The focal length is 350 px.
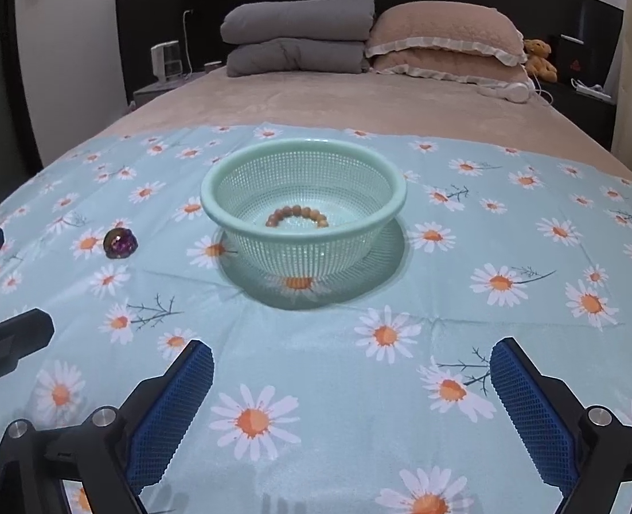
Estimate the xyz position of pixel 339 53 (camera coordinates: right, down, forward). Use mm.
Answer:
(79, -816, 1246)

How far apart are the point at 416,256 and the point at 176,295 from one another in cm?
25.0

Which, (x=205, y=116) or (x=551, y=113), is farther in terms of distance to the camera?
(x=551, y=113)

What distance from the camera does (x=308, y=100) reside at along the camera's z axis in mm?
898

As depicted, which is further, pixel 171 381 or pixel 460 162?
pixel 460 162

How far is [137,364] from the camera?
0.866ft

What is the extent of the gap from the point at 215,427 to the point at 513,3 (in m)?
1.981

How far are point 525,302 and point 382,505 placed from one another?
22.9cm

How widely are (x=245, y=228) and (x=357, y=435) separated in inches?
7.05

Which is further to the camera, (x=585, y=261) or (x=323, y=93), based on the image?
(x=323, y=93)

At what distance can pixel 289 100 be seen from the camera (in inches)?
35.41

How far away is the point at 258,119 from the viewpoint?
769 millimetres

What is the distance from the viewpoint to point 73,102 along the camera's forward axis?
62.15 inches

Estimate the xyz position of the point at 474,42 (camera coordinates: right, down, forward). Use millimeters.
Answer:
(602, -840, 1092)

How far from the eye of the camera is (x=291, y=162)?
439mm

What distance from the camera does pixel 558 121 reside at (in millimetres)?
856

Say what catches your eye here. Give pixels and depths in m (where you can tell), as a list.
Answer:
- brown bead bracelet [298,213]
- mint green mesh basket [304,150]
- shiny multicoloured bead bracelet [120,243]
- light blue daisy-print cloth [558,346]: 0.251 m

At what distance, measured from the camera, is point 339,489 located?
0.188m
